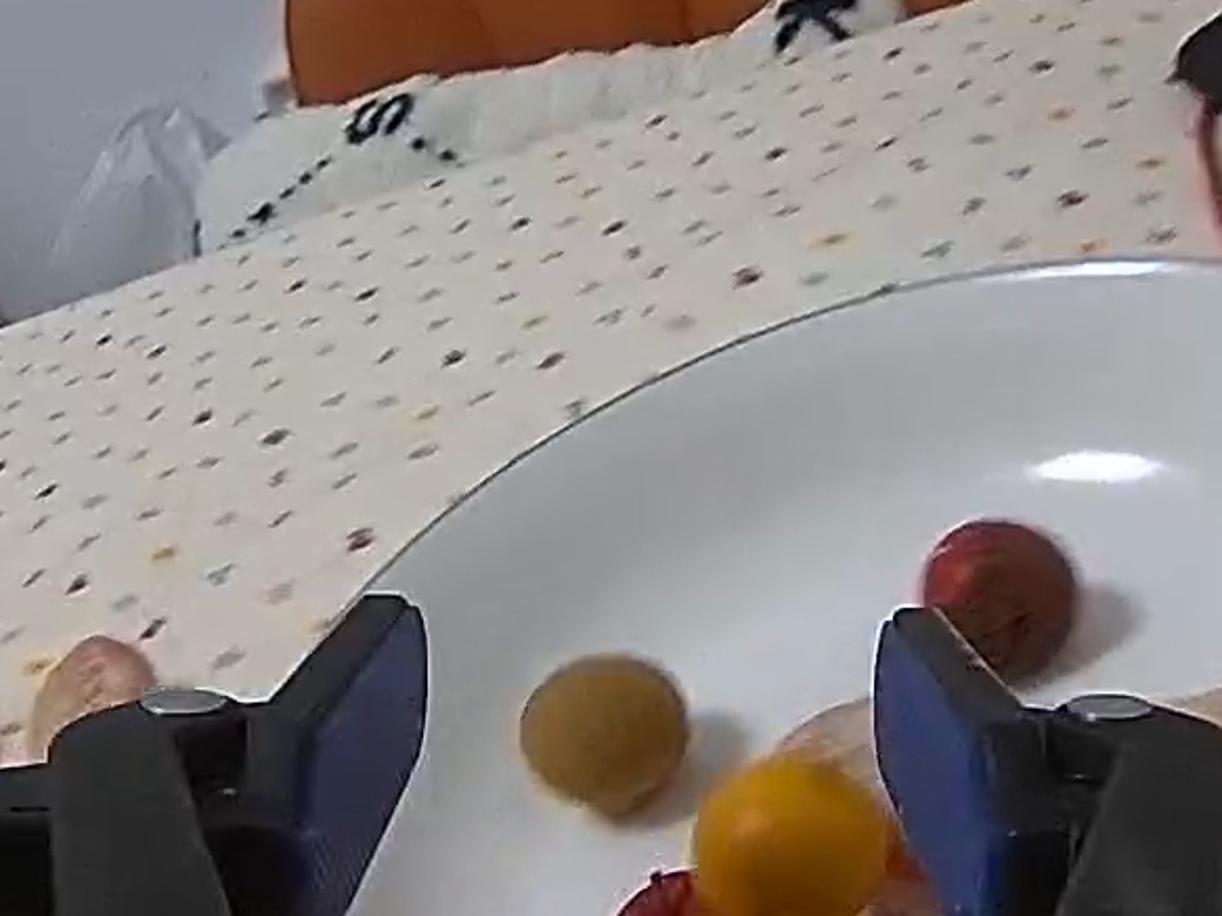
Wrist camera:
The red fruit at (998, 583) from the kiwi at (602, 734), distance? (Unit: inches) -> 2.6
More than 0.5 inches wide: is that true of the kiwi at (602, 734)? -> yes
